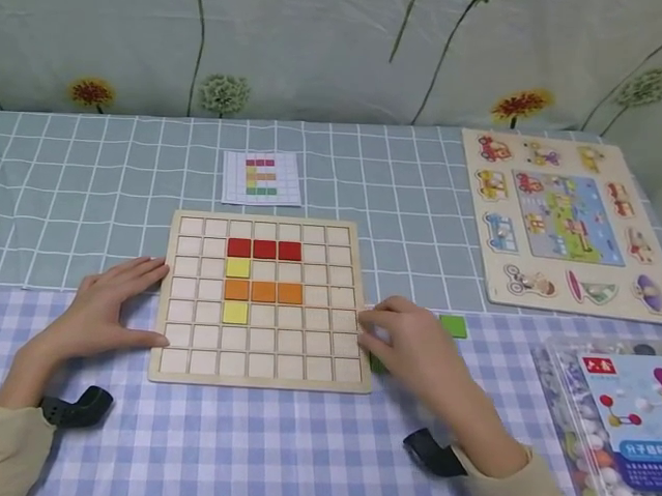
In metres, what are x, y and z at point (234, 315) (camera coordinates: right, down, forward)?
(-0.102, 0.079, 0.508)

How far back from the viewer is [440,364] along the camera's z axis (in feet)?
1.438

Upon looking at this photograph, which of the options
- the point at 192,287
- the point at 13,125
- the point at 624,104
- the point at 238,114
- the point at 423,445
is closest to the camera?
the point at 423,445

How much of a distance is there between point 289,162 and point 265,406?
342mm

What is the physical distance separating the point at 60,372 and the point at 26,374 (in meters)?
0.065

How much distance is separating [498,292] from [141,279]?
15.66 inches

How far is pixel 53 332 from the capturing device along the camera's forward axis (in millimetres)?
411

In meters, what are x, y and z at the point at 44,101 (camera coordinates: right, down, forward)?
(-0.413, -0.236, 0.634)

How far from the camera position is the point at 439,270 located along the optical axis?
60.1 centimetres

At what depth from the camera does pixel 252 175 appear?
2.025ft

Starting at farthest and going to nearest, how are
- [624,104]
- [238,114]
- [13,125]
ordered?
[624,104], [238,114], [13,125]

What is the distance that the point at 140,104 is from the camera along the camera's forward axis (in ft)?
2.190

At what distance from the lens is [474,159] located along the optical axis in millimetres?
702

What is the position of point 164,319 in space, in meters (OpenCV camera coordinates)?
(-0.175, 0.084, 0.492)

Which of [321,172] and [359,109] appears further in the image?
[359,109]

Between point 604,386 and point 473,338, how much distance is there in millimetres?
118

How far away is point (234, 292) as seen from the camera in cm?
52.3

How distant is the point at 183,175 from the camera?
597 mm

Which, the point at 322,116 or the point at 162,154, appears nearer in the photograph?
the point at 162,154

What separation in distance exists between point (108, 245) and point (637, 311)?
0.601 m

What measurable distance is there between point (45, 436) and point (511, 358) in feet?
1.527

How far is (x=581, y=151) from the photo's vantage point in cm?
74.4

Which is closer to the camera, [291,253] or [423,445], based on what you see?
[423,445]
